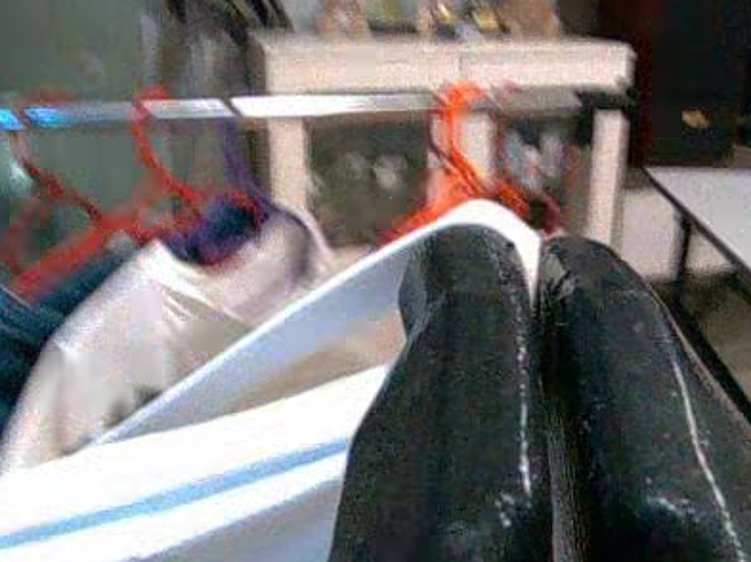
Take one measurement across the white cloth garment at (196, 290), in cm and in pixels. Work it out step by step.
Actual size: about 25.5 cm
Opposite edges: (12, 416), (297, 222)
Apparent size = sqrt((297 - 12)^2 + (416 - 222)^2) = 345 px
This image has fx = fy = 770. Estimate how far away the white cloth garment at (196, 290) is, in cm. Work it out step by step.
Depth = focal length * actual size / apparent size = 770 * 25.5 / 345 = 56.9 cm
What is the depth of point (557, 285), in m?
0.085
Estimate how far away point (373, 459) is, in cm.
6.2
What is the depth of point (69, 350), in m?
0.474
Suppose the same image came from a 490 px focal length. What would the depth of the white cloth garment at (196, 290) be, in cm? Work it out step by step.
Depth = focal length * actual size / apparent size = 490 * 25.5 / 345 = 36.2 cm
